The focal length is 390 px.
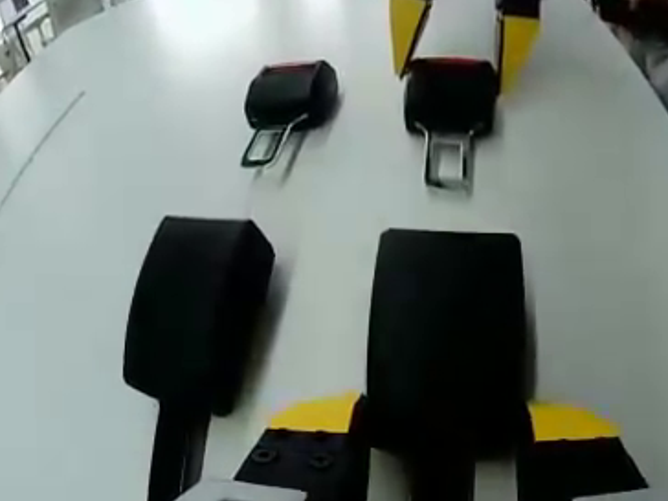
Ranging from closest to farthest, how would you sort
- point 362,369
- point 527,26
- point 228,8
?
1. point 362,369
2. point 527,26
3. point 228,8

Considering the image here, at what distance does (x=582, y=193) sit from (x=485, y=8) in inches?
9.42

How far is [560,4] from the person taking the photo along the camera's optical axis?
28.9cm

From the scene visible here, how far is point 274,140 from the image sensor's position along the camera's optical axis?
212 millimetres

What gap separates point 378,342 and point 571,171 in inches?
5.39

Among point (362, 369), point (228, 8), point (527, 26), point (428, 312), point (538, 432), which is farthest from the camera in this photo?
point (228, 8)

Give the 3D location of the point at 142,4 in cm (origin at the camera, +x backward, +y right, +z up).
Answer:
(-51.7, -36.2, 39.5)

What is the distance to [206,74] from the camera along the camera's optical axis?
28.6 cm

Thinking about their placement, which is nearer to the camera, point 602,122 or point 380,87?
point 602,122

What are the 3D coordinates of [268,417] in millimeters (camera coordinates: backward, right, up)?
(-133, -26, -60)

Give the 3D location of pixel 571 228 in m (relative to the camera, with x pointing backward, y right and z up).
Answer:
(-0.151, 0.105, 0.008)

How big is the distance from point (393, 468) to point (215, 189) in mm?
159

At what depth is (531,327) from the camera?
132 millimetres

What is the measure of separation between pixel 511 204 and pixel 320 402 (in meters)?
0.12

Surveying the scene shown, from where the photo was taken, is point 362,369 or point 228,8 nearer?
point 362,369

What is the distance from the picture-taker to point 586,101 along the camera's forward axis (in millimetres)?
197

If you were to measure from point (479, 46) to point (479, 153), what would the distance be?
0.405ft

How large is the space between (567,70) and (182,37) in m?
0.37

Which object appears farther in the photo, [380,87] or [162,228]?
[380,87]

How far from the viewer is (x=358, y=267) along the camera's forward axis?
0.16 metres

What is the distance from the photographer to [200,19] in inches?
14.88

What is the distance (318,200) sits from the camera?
7.31 inches

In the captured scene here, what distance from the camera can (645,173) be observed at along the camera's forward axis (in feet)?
0.52
